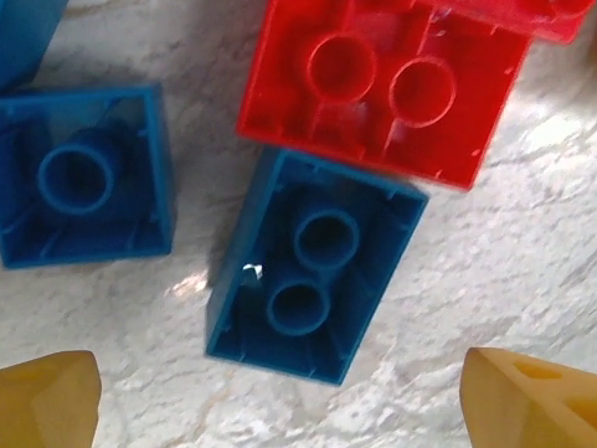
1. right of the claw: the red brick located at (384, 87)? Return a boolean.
true
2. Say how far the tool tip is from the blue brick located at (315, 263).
From the end effector fingertips to the blue brick located at (315, 263) it is 2.3 cm.
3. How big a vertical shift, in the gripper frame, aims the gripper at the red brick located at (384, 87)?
To line the gripper up with the red brick located at (384, 87) in its own frame, it must move 5.1 cm up.
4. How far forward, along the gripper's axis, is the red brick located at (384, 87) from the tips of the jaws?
In the pointing direction, the distance still to close between the jaws and the red brick located at (384, 87) is 2.1 cm.
